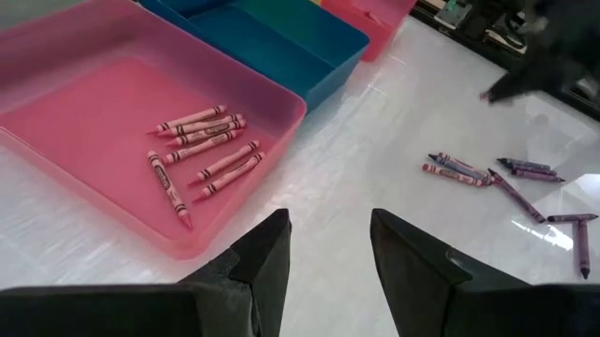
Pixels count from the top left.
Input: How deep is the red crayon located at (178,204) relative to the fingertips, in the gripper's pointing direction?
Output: Around 14.6 centimetres to go.
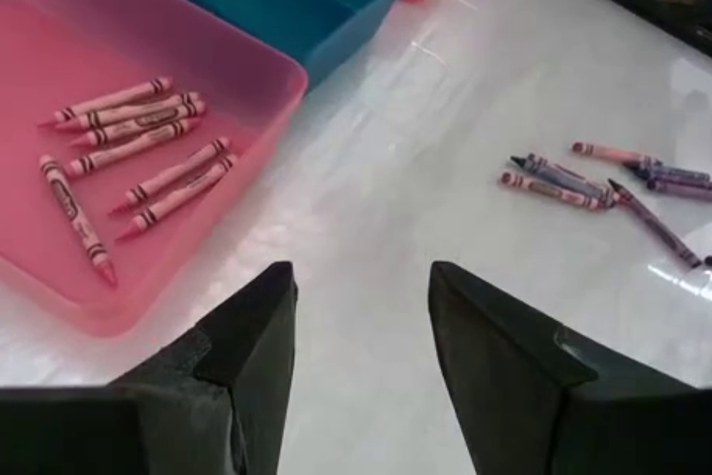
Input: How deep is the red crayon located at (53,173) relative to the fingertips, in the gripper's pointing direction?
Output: Around 17.4 centimetres to go.
